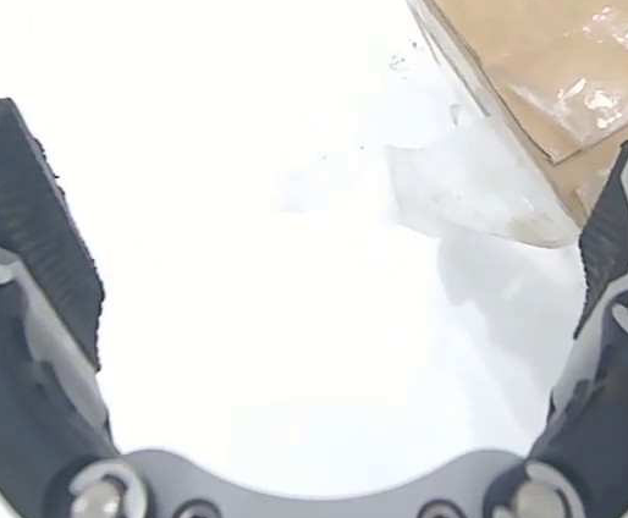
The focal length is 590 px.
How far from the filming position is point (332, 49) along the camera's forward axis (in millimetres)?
366

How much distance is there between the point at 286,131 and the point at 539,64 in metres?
0.227

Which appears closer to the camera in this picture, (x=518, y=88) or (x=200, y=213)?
(x=518, y=88)

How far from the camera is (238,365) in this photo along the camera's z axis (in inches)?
15.22

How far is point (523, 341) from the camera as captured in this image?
332 millimetres

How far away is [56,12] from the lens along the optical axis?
1.442 feet

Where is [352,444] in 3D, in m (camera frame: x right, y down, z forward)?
(0.022, 0.103, 0.364)

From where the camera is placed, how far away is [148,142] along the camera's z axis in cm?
41.0

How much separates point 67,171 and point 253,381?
0.677 feet

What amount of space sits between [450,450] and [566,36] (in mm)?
246

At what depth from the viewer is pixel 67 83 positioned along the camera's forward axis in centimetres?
43.5

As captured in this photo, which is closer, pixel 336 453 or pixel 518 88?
pixel 518 88

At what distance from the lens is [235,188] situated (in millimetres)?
388

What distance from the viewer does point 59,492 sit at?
7.0 cm

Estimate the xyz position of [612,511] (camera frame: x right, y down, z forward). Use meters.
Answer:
(0.032, 0.027, 0.069)

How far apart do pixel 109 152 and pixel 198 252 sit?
105 mm

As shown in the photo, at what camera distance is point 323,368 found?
369 millimetres

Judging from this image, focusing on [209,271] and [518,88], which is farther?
[209,271]

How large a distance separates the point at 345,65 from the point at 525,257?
16.0cm

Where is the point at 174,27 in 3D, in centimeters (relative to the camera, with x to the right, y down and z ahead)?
(-10.4, -16.7, 40.4)

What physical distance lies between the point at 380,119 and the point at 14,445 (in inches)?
12.31
